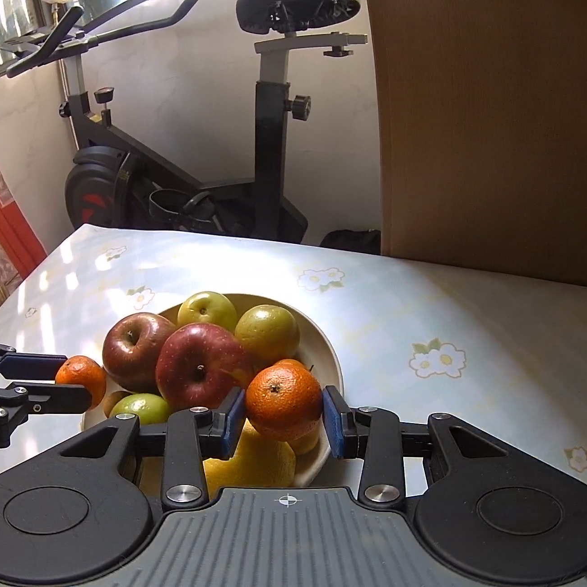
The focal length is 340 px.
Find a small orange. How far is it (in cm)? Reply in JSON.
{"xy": [282, 400], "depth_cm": 13.3}
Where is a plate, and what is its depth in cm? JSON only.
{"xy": [315, 351], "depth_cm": 24.0}
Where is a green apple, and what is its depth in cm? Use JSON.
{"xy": [205, 306], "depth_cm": 25.7}
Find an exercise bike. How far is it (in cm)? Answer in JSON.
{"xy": [119, 184], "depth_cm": 79.6}
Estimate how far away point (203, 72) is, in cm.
79.9
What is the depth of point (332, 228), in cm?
108.3
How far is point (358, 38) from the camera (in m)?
0.415
